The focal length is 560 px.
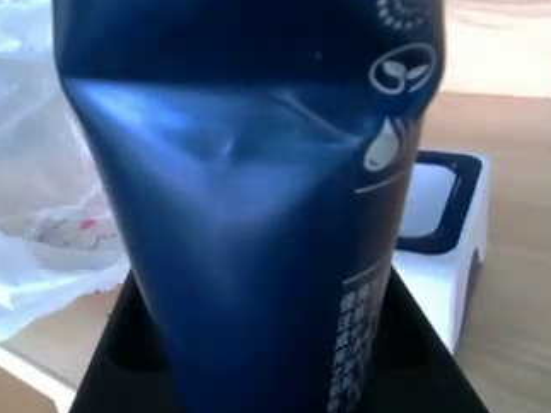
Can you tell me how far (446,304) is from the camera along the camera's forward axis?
262 mm

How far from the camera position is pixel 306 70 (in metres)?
0.05

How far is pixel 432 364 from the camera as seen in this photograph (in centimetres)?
8.2

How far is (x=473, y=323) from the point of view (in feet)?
1.07

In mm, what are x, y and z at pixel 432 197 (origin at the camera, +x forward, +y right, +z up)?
(306, 81, 4)

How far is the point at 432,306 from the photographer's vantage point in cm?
26.3

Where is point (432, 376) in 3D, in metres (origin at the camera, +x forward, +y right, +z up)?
(0.080, 0.021, -0.024)

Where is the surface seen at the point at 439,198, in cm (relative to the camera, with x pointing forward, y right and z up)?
(30.4, 8.4, 0.3)

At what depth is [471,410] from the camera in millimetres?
75

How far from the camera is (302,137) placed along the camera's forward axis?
5.0 cm

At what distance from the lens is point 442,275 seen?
0.854ft

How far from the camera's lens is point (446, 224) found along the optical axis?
11.13 inches
